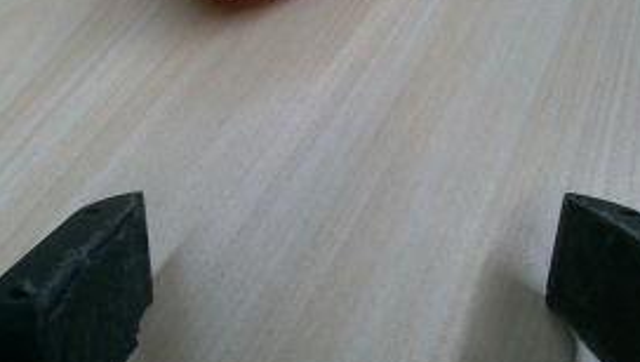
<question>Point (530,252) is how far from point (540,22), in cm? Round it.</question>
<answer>7 centimetres.</answer>
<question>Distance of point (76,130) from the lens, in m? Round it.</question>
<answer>0.12 metres.</answer>
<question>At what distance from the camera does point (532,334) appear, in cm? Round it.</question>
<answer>10 centimetres.</answer>
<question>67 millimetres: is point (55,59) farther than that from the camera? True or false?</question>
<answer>True.</answer>
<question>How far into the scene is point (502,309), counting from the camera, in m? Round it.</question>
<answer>0.10 metres.</answer>
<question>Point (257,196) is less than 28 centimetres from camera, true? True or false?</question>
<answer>True.</answer>
